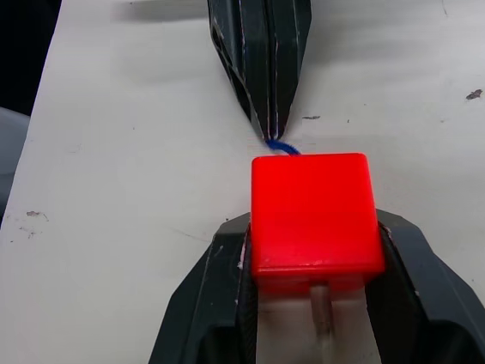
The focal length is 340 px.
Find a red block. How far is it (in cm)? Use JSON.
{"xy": [315, 234], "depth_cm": 7.5}
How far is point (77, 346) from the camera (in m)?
0.091
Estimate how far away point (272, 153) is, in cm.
11.6
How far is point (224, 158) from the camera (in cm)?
11.5
